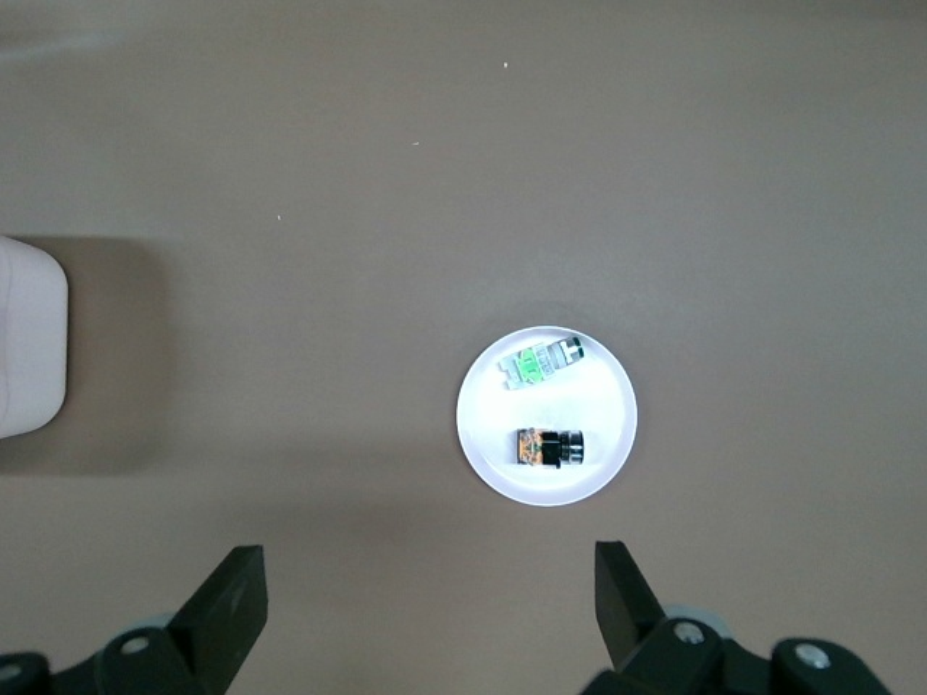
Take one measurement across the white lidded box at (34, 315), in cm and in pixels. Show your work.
Physical size ≈ 18.2 cm
Endpoints: (34, 248), (34, 430)
Size in the image = 430 - 248 = 182 px
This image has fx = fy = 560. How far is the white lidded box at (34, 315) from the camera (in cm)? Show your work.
Distance = focal length * physical size / size in the image = 560 * 18.2 / 182 = 56.0 cm
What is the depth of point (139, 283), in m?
0.599
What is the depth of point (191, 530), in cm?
59.2
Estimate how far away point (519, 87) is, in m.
0.594
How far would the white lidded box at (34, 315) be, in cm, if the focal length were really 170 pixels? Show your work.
Distance = focal length * physical size / size in the image = 170 * 18.2 / 182 = 17.0 cm
